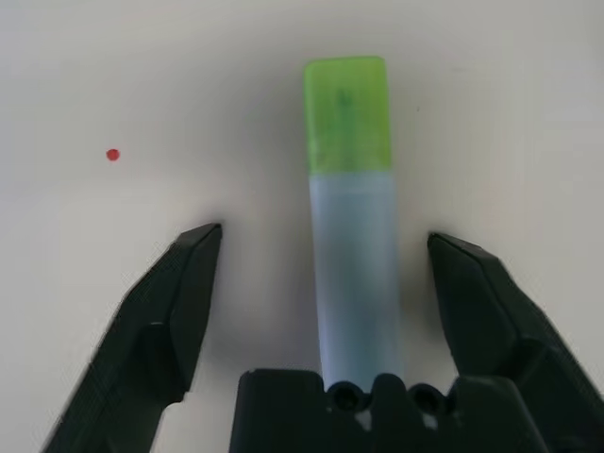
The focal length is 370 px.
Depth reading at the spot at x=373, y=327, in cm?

The spot at x=373, y=327 sits about 10.8 cm away.

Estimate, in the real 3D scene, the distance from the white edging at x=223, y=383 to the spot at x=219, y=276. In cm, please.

I can't tell, because I don't see any white edging.

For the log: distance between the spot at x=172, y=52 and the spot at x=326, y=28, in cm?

Around 5.2 cm, point to point.

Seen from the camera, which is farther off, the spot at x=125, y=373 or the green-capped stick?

That would be the green-capped stick.

